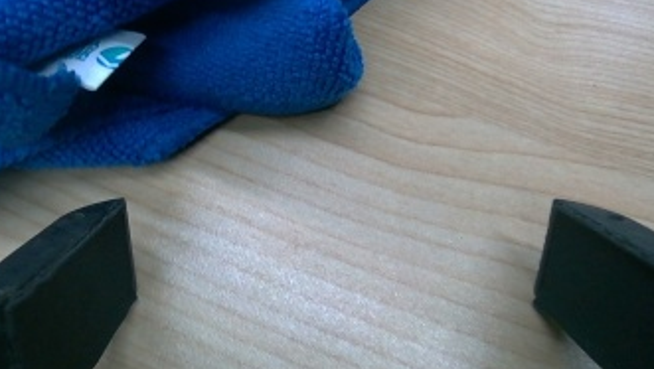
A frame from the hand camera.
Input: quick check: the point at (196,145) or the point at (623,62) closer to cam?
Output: The point at (196,145).
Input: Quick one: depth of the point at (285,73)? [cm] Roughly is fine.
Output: 10 centimeters.
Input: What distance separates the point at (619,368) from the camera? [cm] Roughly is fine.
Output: 7 centimeters.
